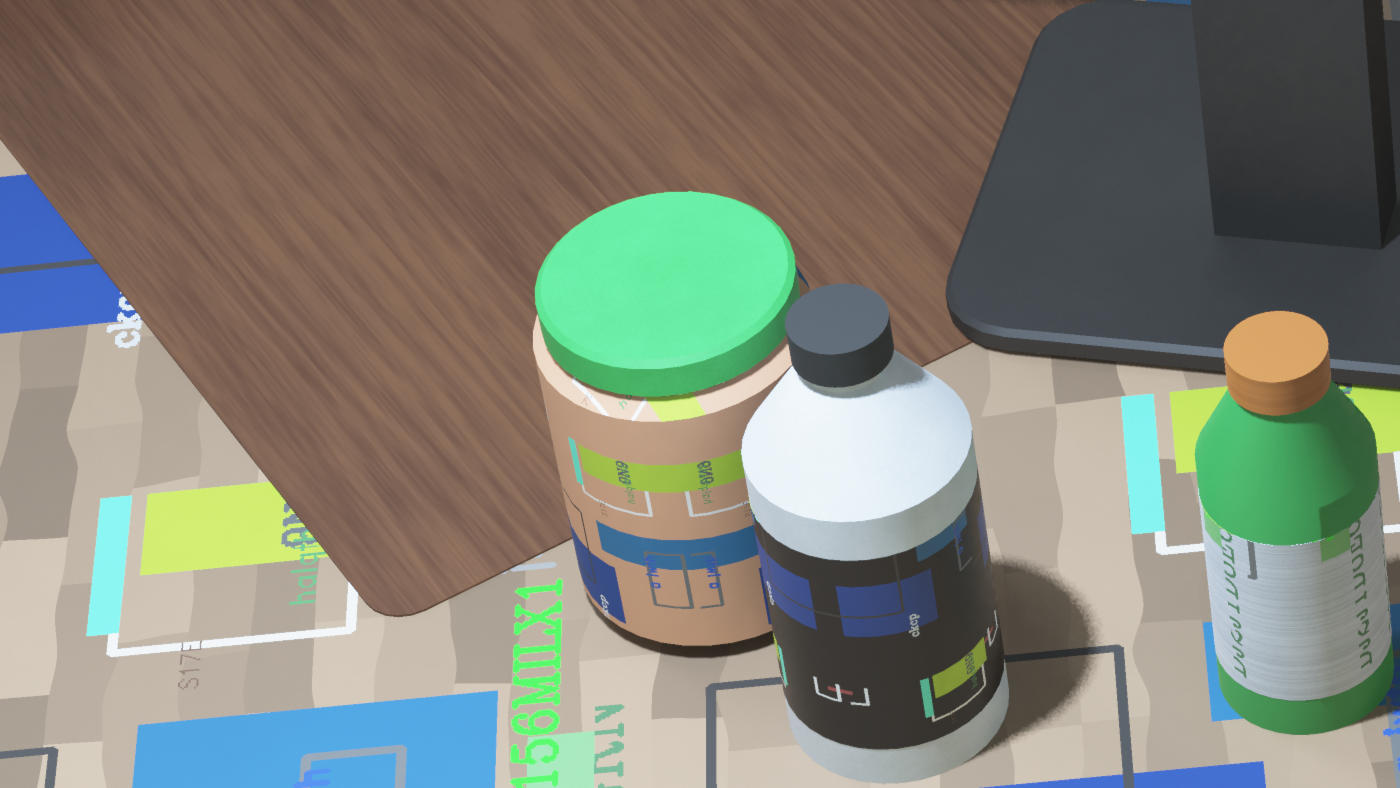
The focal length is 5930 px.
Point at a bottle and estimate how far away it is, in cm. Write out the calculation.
Position in the image: (1293, 535)
Edges: (1203, 530), (1381, 514)
Apparent span = sqrt((1381 - 1203)**2 + (530 - 514)**2) = 179 px
True span ~ 5.2 cm
Depth = focal length * true span / apparent span = 5930 * 5.2 / 179 = 172.3 cm
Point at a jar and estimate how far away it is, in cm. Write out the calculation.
Position in the image: (665, 404)
Edges: (634, 632), (683, 192)
Apparent span = sqrt((683 - 634)**2 + (632 - 192)**2) = 443 px
True span ~ 13.8 cm
Depth = focal length * true span / apparent span = 5930 * 13.8 / 443 = 184.7 cm
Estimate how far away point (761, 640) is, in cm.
183.2
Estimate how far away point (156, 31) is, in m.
2.09
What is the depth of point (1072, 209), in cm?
194.2
